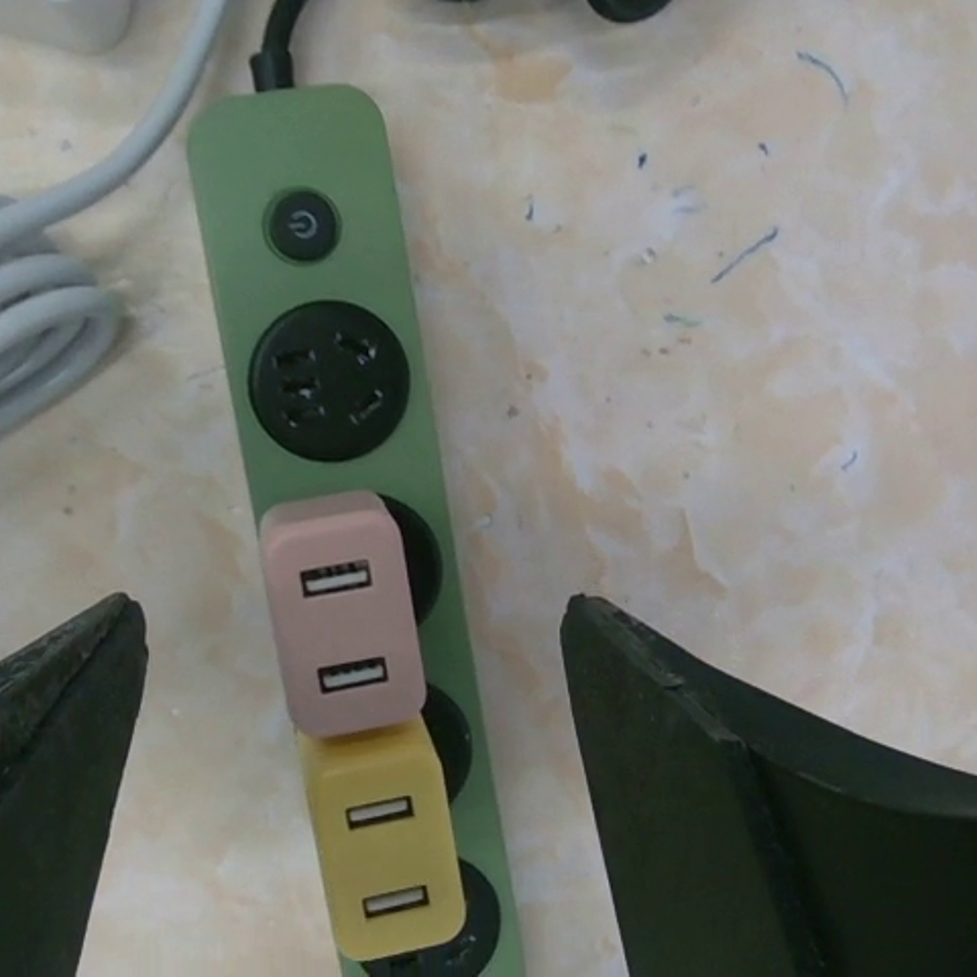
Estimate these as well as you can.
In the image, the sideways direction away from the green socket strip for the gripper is right.
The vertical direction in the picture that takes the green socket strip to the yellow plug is down.
